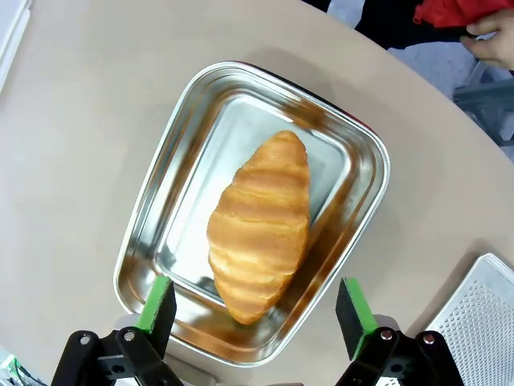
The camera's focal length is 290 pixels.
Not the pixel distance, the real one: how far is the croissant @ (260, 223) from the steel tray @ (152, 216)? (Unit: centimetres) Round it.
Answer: About 8 cm
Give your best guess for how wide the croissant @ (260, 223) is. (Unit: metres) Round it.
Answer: About 0.07 m
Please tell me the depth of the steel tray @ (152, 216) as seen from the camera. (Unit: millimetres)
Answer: About 195 mm
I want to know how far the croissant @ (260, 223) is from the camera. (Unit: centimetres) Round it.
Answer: About 18 cm
